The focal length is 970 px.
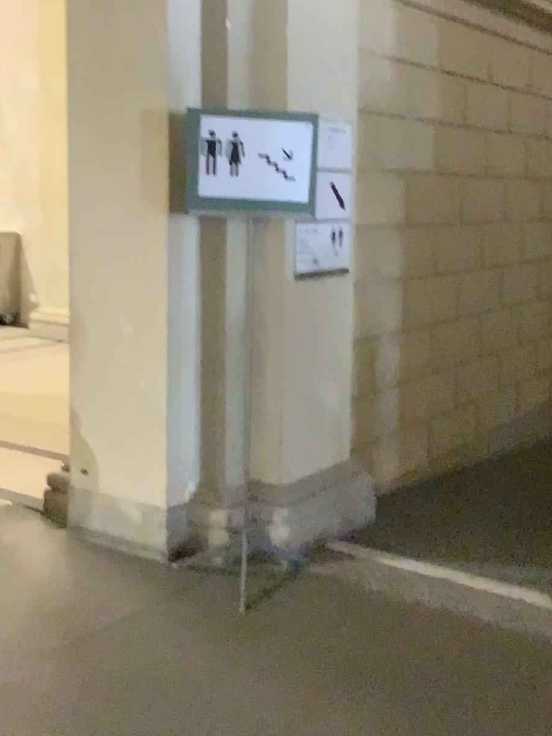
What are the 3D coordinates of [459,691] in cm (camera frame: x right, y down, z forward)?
(56, 99, 303)

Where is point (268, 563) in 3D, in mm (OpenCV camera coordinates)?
(-28, 782, 3964)

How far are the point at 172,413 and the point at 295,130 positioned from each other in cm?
125

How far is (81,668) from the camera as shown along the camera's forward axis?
3178 mm

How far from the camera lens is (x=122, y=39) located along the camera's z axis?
3800 millimetres

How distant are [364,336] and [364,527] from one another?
0.96 m

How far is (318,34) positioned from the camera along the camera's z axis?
13.1 feet

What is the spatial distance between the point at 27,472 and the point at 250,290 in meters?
1.83

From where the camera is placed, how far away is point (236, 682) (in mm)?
3101

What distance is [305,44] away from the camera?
155 inches

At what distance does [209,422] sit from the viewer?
4099 mm

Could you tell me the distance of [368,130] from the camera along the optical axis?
4.78 m

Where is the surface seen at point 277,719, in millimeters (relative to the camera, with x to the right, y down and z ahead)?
(7, 1010, 2894)

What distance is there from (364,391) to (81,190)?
1743mm

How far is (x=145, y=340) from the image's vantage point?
396 cm

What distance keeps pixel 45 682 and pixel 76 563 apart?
95 cm

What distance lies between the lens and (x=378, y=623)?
3.51 metres
